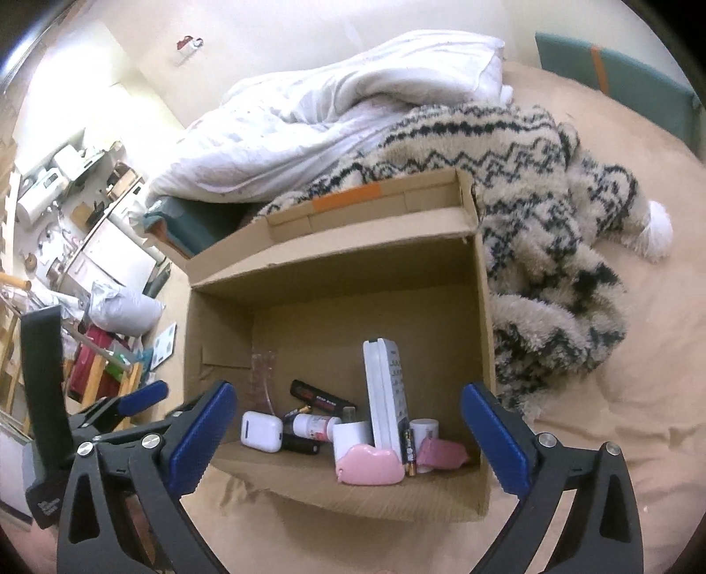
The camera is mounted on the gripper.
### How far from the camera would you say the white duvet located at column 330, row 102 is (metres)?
Approx. 0.52 m

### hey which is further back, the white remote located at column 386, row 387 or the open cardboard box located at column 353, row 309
The open cardboard box

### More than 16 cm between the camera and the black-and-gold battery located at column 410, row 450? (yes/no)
Yes

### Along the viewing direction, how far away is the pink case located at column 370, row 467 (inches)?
Approx. 7 in

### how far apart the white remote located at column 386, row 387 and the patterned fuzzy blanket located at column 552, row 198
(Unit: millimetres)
Approx. 268 mm

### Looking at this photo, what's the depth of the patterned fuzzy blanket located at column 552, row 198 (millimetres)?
Approx. 222 mm

